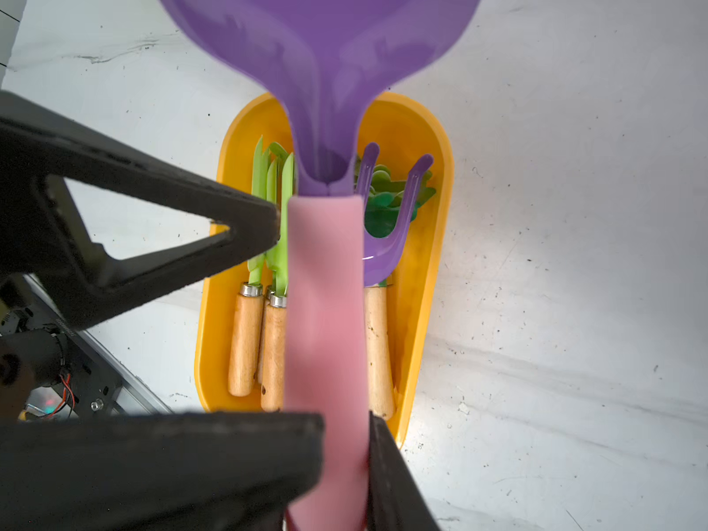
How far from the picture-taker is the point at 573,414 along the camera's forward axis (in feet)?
0.771

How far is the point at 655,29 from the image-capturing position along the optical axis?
220mm

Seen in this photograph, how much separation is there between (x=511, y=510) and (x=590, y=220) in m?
0.215

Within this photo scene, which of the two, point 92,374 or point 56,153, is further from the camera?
point 92,374

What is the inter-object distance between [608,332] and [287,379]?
9.82 inches

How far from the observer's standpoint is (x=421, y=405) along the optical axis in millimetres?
256

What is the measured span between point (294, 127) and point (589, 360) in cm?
26.1

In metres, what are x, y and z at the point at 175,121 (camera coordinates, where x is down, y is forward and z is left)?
(-0.140, 0.297, 0.188)

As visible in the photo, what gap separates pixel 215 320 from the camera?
22.7 centimetres

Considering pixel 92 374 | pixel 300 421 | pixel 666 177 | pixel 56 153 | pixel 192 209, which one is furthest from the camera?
pixel 92 374

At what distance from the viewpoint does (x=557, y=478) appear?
0.781 feet

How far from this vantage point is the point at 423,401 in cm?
25.6

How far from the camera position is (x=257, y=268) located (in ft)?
0.775

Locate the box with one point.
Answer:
(429, 257)

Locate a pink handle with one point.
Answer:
[324,299]

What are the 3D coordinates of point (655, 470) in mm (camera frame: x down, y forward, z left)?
(133, 226, -209)

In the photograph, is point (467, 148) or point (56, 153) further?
point (467, 148)

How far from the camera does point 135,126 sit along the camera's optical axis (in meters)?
0.308

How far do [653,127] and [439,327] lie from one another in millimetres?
193
